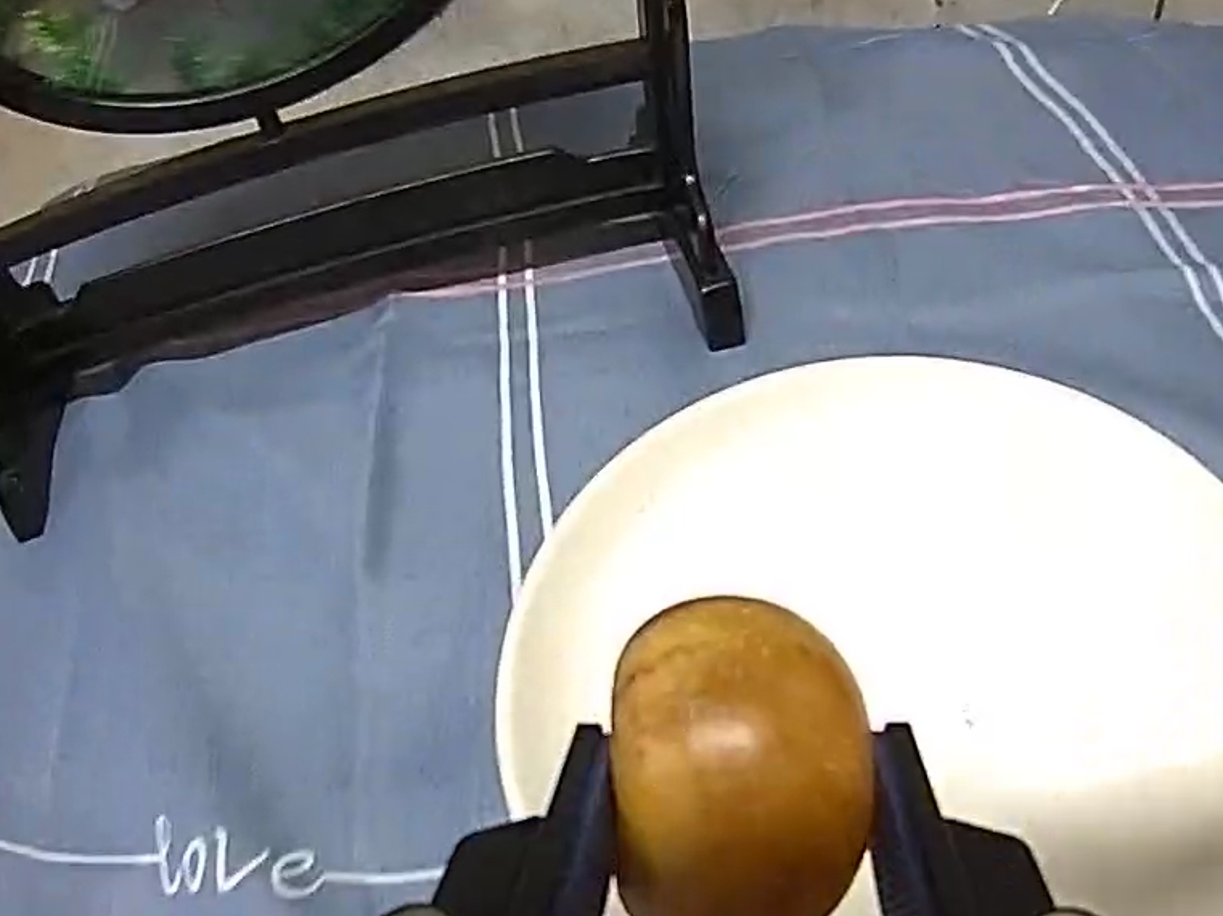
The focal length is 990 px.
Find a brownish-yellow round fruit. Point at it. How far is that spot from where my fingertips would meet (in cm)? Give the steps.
Where the fingertips would meet: at (735, 754), depth ~ 13.1 cm
Brownish-yellow round fruit: at (741, 736), depth ~ 10.8 cm
Ahead = object depth - fingertip depth = 10.8 - 13.1 = -2.3 cm
Right of the fingertips ~ 0.1 cm
Down from the fingertips ~ -0.8 cm
Distance = sqrt(ahead**2 + right**2 + down**2) = sqrt((-2.3)**2 + 0.1**2 + (-0.8)**2) = 2.4 cm
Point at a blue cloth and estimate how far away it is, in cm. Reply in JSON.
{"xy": [188, 736], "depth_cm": 30.0}
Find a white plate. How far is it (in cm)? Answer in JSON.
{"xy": [1100, 648], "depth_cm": 30.6}
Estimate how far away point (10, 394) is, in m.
0.371
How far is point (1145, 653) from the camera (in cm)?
30.4
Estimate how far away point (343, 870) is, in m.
0.272
